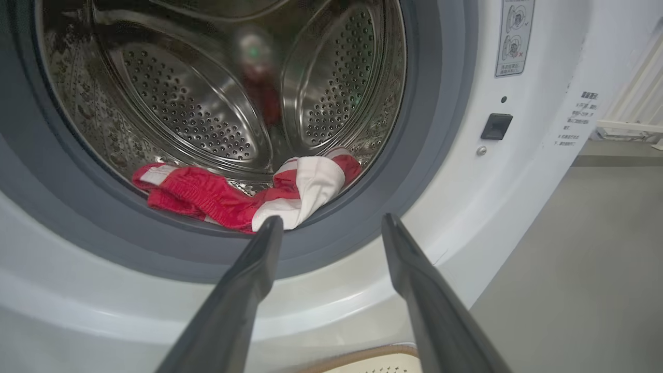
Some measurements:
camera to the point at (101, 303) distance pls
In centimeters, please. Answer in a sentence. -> The estimated depth of the point at (101, 303) from the camera is 22 cm.
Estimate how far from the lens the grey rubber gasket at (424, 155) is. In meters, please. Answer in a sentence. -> The camera is separated from the grey rubber gasket at (424, 155) by 0.21 m.
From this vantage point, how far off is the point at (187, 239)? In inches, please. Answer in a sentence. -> The point at (187, 239) appears at a camera distance of 10 in.
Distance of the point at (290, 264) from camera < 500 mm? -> yes
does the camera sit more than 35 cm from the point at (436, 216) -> no
